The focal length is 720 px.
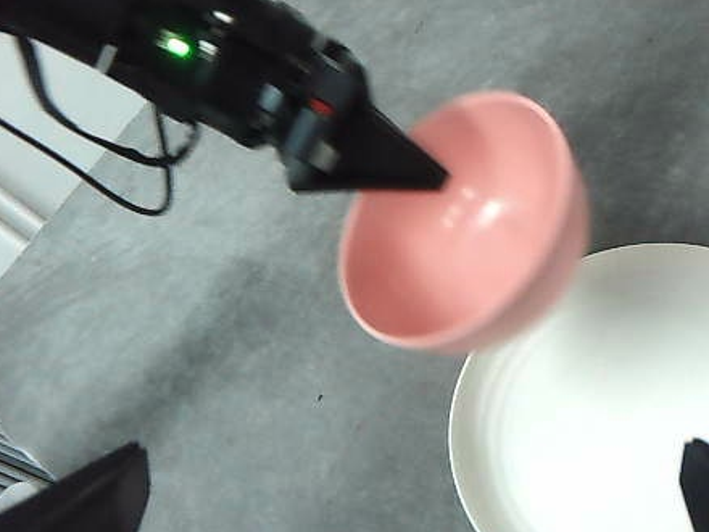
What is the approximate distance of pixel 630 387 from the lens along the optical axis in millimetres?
382

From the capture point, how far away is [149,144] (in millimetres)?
834

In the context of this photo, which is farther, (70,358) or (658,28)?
(70,358)

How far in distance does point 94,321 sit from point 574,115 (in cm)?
46.1

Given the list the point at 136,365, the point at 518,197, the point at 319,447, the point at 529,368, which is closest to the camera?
the point at 518,197

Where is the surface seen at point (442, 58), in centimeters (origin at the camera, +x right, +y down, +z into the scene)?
(7.8, -18.3, 64.6)

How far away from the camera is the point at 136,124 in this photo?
87.7 centimetres

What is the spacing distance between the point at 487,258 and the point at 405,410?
0.12 metres

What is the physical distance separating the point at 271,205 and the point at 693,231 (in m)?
0.36

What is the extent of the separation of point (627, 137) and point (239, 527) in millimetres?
366

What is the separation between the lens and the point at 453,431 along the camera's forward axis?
0.40 metres

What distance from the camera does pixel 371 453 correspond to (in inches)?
17.74

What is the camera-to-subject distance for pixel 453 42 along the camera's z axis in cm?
65.1

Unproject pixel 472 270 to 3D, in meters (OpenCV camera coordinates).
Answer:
(0.064, 0.002, 0.388)

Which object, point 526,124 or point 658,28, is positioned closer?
point 526,124

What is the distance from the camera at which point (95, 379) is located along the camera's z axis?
2.100 ft

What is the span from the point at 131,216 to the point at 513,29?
416 millimetres

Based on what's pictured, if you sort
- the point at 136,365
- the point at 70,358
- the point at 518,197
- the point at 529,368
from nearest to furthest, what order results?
the point at 518,197 → the point at 529,368 → the point at 136,365 → the point at 70,358

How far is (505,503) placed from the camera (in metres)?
0.38

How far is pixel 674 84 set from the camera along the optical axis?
1.611 ft

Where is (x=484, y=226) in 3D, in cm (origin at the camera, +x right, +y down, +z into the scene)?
(7.0, -2.2, 39.1)

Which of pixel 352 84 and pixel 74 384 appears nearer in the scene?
pixel 352 84

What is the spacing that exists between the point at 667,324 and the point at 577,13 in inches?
12.04
